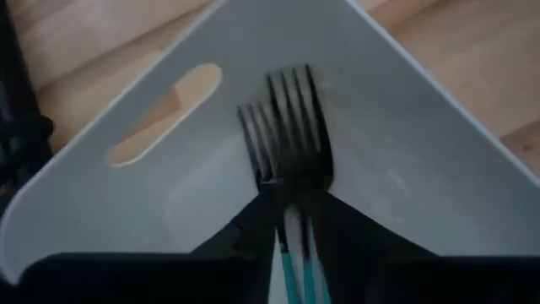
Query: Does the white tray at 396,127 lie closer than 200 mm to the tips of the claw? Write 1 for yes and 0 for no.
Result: 1
